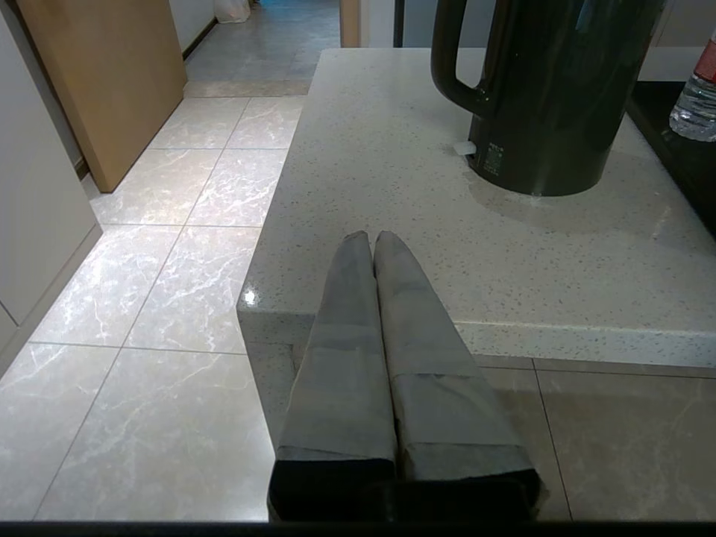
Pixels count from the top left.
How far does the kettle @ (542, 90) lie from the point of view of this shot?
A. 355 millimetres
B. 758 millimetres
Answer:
A
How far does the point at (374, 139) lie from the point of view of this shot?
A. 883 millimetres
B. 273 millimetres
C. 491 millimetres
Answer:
C
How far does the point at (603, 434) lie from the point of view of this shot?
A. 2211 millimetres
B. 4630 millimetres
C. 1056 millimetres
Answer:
C
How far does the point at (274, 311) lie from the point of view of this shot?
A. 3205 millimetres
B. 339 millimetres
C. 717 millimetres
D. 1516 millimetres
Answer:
B
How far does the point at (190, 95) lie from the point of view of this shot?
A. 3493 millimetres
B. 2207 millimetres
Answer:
B
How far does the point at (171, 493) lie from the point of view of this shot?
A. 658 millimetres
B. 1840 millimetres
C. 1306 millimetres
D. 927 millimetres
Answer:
D
